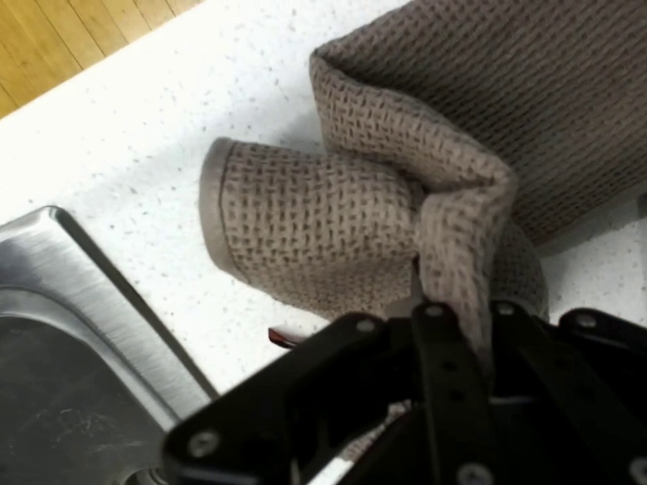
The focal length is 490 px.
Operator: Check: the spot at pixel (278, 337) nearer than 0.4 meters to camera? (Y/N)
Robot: Y
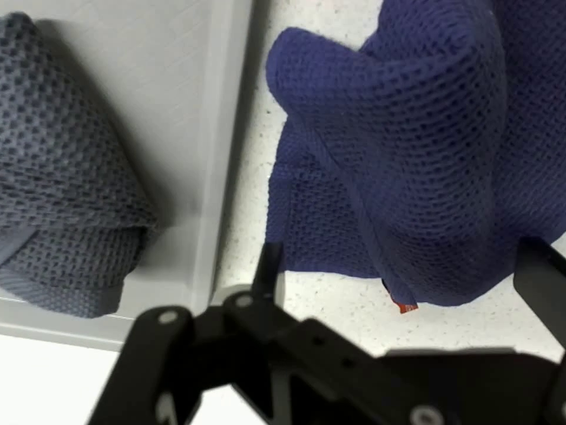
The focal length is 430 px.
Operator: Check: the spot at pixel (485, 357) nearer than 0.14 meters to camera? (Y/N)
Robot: Y
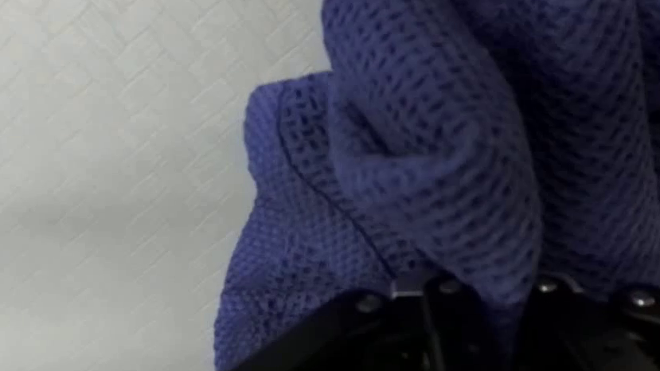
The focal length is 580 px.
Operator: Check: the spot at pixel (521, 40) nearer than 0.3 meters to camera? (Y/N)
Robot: Y
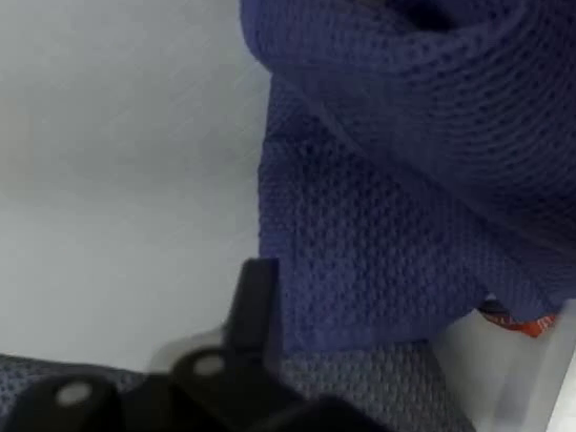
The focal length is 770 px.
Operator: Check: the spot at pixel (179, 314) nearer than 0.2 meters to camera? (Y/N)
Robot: N
